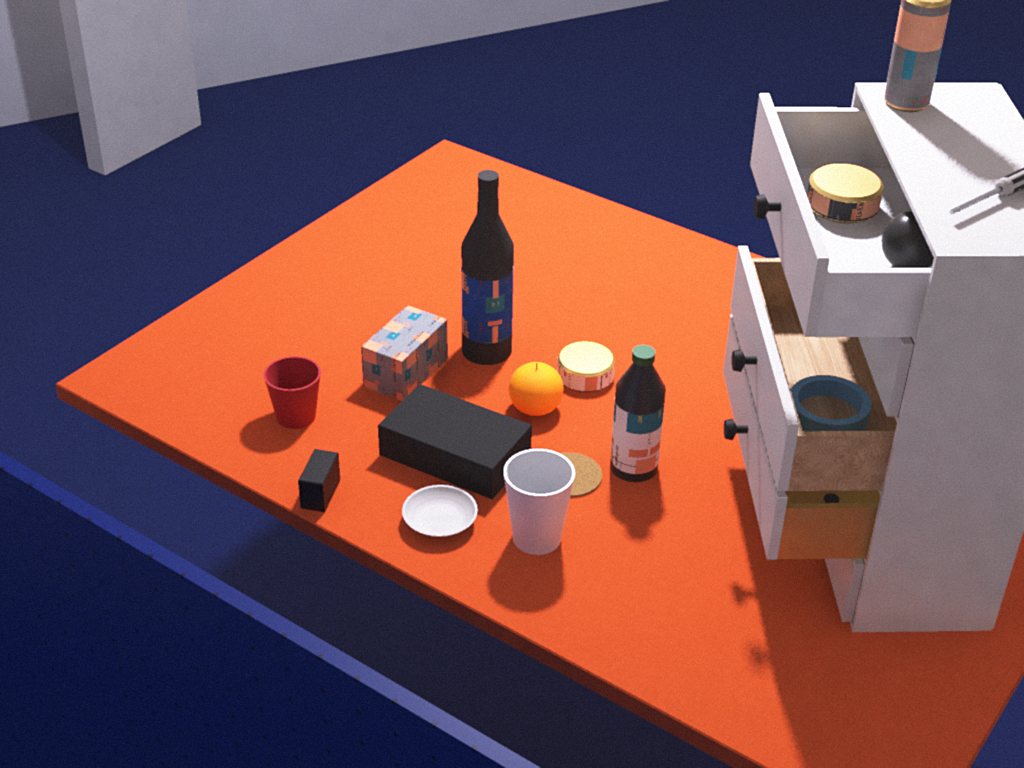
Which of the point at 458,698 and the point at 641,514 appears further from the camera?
the point at 458,698

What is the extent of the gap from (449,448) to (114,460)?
167.1 centimetres

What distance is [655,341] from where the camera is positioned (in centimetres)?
228.4

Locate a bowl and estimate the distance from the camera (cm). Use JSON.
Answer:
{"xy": [439, 510], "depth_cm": 197.0}

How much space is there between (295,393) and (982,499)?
0.911 meters

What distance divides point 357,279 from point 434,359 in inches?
10.92

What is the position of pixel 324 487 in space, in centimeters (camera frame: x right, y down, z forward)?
(-24.4, 13.4, 194.7)

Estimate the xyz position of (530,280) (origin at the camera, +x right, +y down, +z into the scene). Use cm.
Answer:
(3.0, -16.6, 241.1)

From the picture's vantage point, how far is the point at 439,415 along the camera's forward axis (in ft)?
6.714

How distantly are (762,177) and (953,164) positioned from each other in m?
0.228

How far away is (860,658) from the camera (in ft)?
5.848

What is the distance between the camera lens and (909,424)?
1.618 m

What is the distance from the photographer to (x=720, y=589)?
1869mm

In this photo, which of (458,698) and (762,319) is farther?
(458,698)

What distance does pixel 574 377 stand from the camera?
216.5 centimetres

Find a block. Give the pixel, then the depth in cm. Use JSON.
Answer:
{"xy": [319, 480], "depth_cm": 194.2}

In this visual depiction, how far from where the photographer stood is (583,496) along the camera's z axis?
6.569 ft

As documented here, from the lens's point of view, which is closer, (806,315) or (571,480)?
(806,315)

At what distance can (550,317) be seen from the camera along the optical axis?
2.330 m
